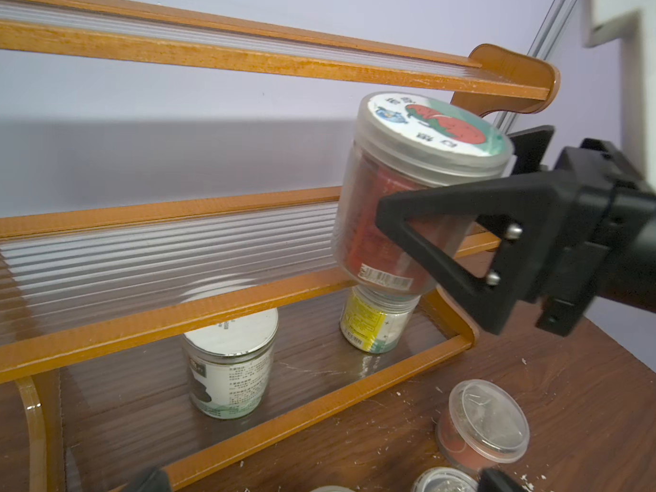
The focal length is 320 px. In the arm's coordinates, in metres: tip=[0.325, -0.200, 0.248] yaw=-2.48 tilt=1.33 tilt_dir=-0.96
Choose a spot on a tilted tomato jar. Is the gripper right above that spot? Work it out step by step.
Tilted tomato jar: pixel (430, 130)
Going straight down, the gripper lands: below the image
Offset right in the image: about 0.052 m
Offset up in the image: about 0.145 m
Image right, in the arm's axes = (cos(yaw), sin(yaw)) = (cos(-2.48), sin(-2.48)) = (-0.789, -0.614)
Image up, in the arm's axes = (-sin(yaw), cos(yaw)) = (0.614, -0.789)
Move = offset right * image right + offset up * image up = 0.052 * (-0.789, -0.614) + 0.145 * (0.614, -0.789) = (0.048, -0.146) m
Target = tip + move = (0.325, -0.200) + (0.048, -0.146) = (0.373, -0.346) m
Length of the move = sqrt(0.048^2 + (-0.146)^2) = 0.154 m
Lined up (within 0.02 m)? 0.154 >= 0.02, so no
